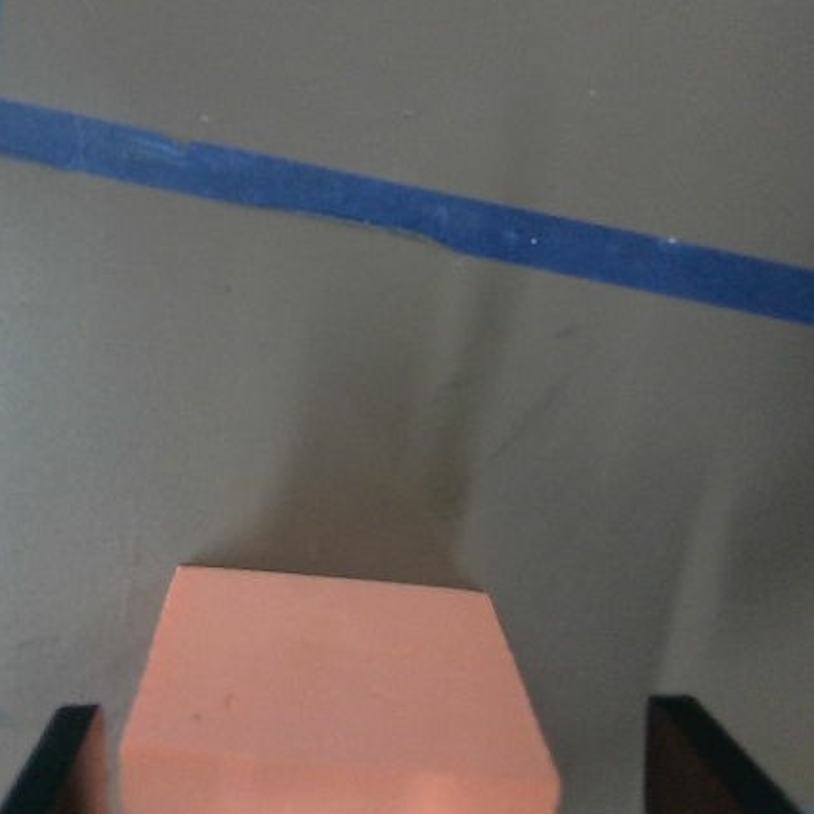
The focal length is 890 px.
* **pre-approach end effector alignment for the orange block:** left by 9 mm, then up by 16 mm
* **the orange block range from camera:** 127 mm
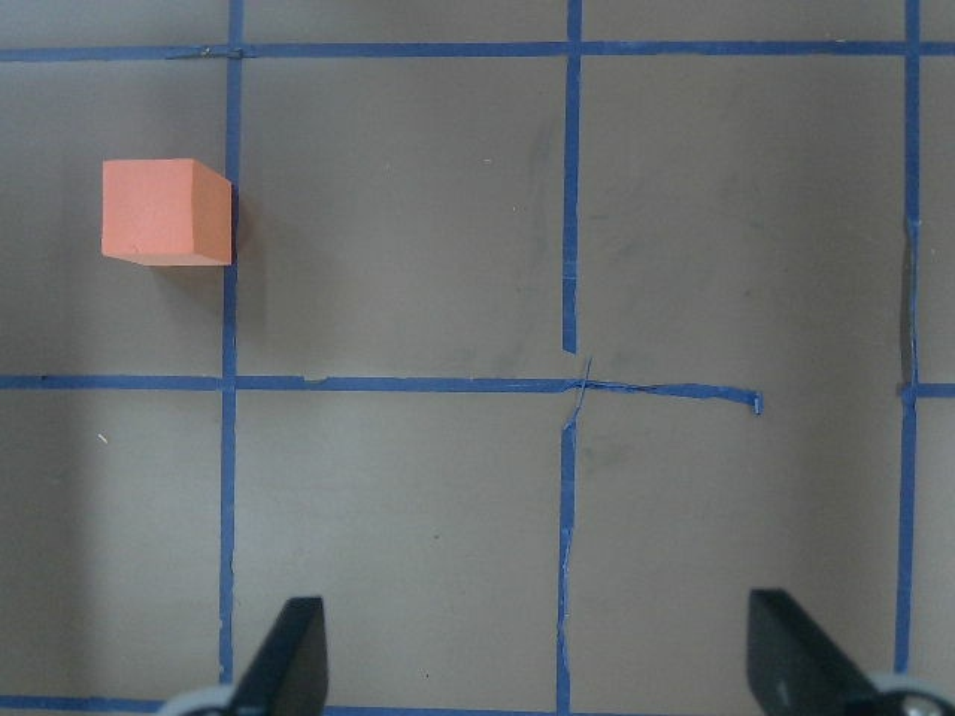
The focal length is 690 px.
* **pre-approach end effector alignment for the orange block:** left by 209 mm, then up by 124 mm
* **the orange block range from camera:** 431 mm
